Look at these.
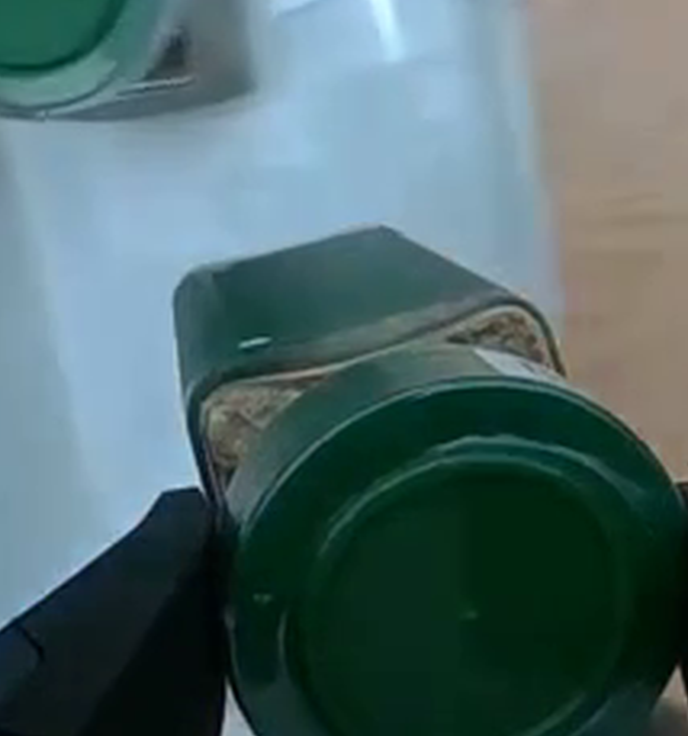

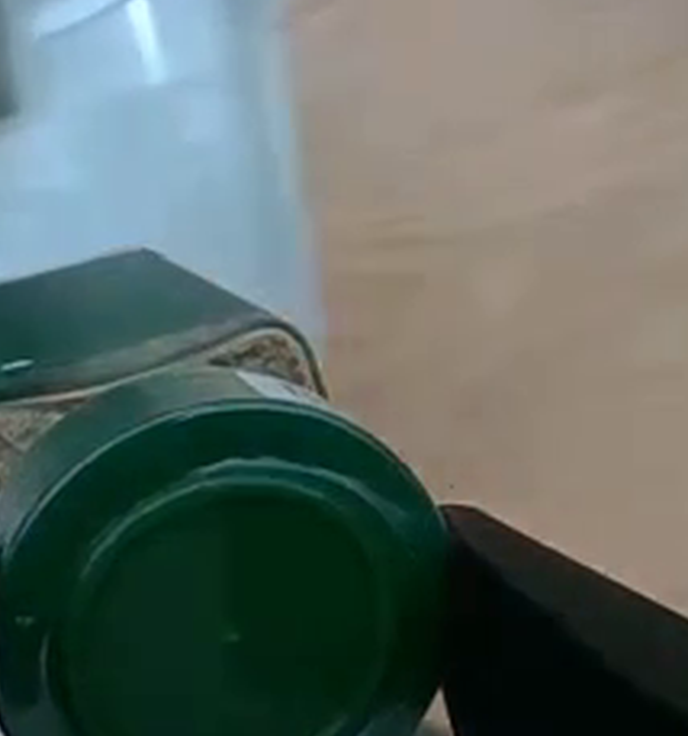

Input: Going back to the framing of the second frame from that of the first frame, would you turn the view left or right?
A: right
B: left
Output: A
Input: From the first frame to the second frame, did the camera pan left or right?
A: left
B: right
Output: B
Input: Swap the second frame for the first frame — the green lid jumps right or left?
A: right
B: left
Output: A
